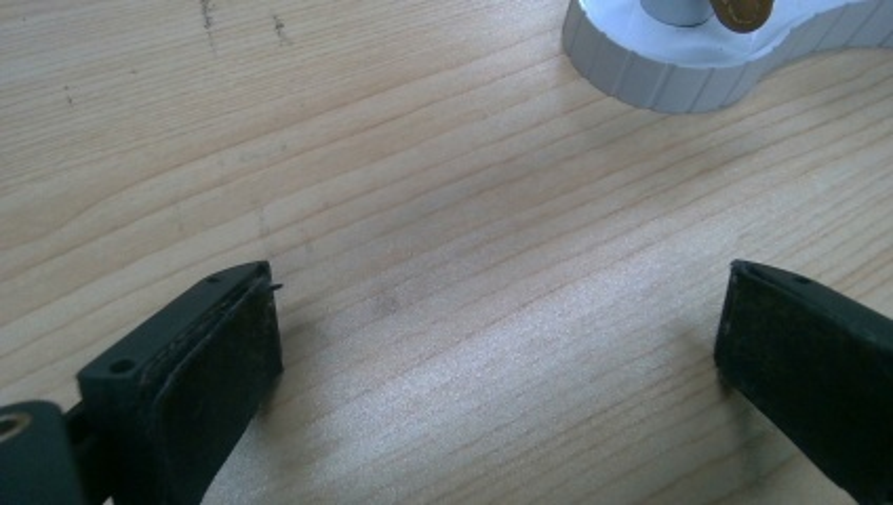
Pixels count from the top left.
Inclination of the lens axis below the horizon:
63 deg
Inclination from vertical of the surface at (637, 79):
6 deg
